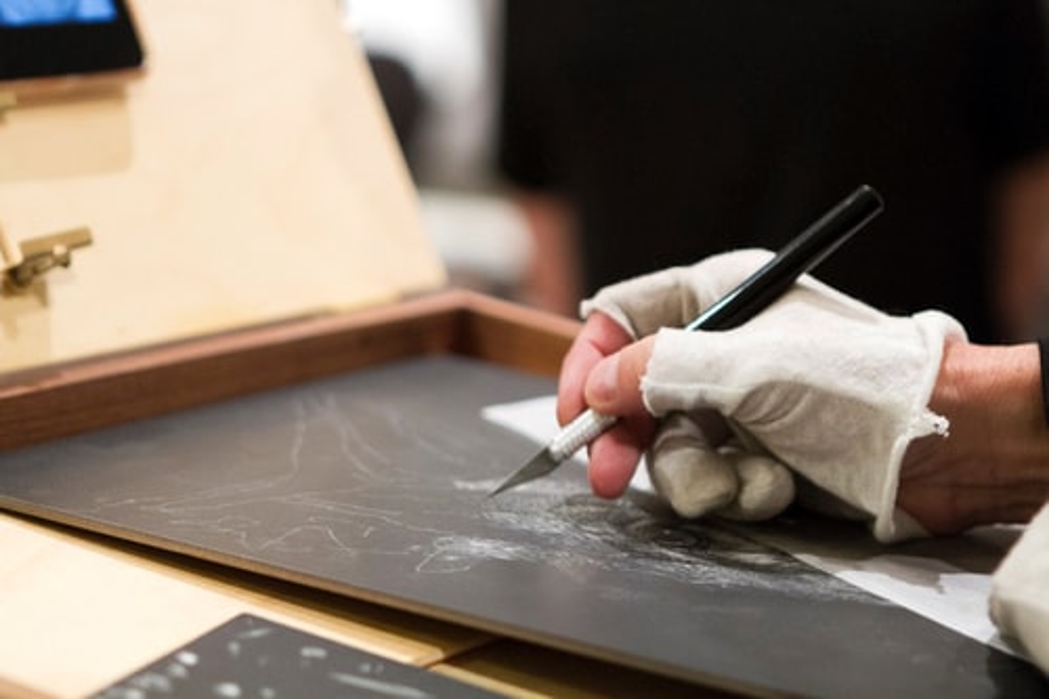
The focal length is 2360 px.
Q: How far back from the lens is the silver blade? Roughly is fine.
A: 742 mm.
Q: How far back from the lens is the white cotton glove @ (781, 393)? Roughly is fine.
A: 687 mm.
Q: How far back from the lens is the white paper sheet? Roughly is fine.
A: 692 mm.
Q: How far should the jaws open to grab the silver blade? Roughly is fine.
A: 5 mm.
